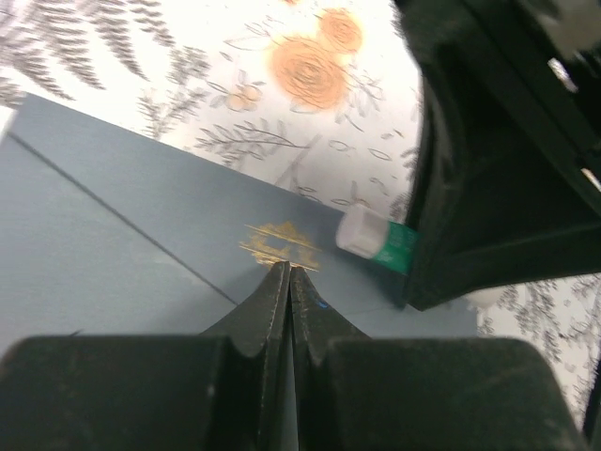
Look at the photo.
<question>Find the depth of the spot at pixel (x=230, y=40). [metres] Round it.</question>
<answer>0.18 metres</answer>
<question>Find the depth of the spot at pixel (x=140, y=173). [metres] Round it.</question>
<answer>0.14 metres</answer>
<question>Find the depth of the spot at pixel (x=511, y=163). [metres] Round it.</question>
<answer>0.10 metres</answer>
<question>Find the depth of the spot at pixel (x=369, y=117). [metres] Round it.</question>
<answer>0.20 metres</answer>
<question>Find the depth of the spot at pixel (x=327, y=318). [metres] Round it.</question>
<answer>0.09 metres</answer>
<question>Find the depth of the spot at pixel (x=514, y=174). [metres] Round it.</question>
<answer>0.10 metres</answer>
